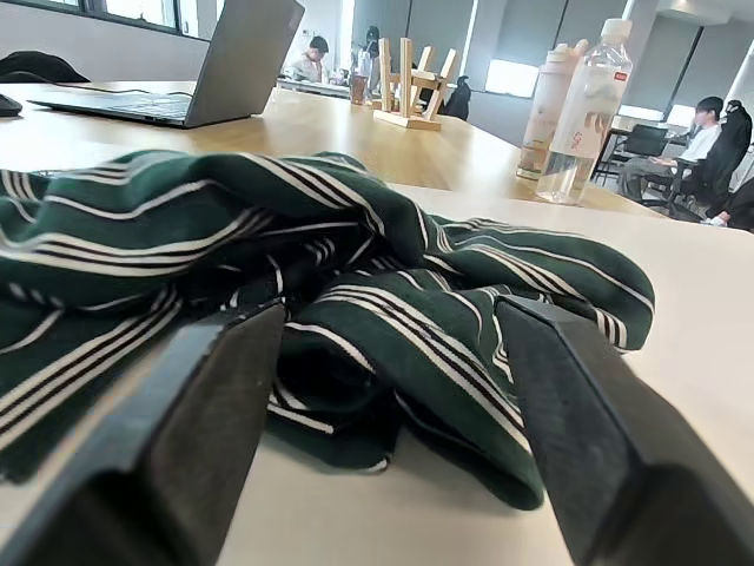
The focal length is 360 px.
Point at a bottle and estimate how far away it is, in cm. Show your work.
Position in the image: (603, 71)
Edges: (565, 102), (613, 118)
Span in the image = sqrt((613 - 565)^2 + (118 - 102)^2) = 51 px
Physical span: about 6.2 cm
Depth = focal length * physical span / span in the image = 360 * 6.2 / 51 = 43.8 cm
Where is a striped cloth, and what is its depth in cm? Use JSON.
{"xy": [121, 250], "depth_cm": 10.8}
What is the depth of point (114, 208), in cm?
11.2
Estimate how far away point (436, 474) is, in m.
0.11
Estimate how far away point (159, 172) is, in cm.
11.2
